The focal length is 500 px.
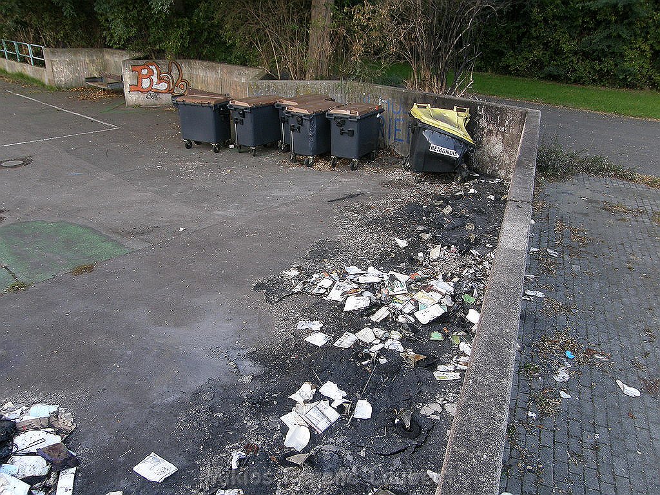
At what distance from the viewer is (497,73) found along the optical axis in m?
25.2

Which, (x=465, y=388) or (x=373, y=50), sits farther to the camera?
(x=373, y=50)

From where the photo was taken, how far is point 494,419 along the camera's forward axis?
2.96 m

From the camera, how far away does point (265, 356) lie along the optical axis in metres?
4.74

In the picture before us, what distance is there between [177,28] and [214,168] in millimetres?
9171

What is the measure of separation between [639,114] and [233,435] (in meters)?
18.1

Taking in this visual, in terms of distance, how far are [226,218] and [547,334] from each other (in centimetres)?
495

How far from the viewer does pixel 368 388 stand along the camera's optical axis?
430cm

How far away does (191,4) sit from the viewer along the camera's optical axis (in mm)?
17719

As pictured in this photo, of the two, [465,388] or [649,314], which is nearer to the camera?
[465,388]

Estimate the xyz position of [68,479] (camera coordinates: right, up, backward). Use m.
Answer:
(-1.81, -1.60, -3.47)

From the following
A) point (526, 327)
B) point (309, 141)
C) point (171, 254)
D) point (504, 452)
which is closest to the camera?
point (504, 452)

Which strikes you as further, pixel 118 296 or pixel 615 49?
pixel 615 49

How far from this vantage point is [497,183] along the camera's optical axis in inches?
365

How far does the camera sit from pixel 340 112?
32.3 ft

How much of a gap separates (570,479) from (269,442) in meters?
2.25

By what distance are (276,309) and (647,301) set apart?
14.7 feet

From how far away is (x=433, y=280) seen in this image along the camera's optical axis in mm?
5918

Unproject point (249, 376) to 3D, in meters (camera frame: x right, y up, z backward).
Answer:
(-0.72, -1.16, -4.48)

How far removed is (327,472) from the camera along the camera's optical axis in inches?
138

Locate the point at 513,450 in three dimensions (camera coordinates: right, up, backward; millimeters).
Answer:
(1447, -1605, -3959)

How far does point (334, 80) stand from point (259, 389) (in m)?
9.29

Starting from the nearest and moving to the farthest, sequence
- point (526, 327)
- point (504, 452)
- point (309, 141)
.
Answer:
point (504, 452)
point (526, 327)
point (309, 141)
